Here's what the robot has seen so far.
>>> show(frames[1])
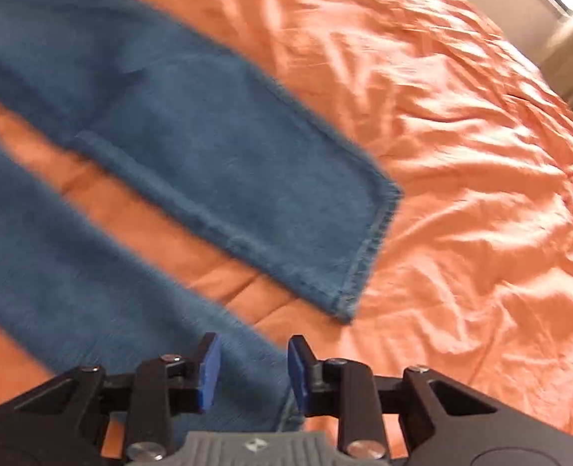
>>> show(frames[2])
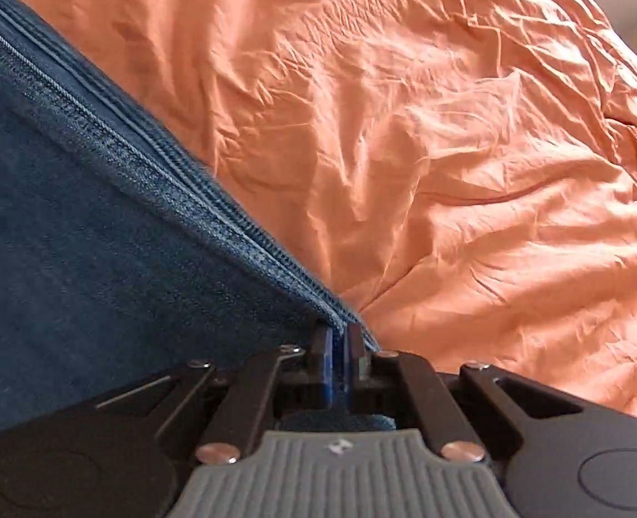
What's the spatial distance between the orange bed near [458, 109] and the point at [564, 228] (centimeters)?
approx. 14.5 centimetres
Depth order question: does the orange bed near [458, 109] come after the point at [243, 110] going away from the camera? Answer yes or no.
yes
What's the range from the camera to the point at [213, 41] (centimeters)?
approx. 24.7 centimetres
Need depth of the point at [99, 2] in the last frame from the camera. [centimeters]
approx. 23.0 centimetres
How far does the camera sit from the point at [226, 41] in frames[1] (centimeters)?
approx. 36.8 centimetres
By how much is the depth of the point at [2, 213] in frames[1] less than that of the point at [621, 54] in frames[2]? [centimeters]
26.7 centimetres
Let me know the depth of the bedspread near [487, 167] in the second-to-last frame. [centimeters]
approx. 43.2 centimetres
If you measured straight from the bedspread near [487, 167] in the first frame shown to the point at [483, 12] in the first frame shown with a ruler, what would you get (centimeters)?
approx. 128.0 centimetres
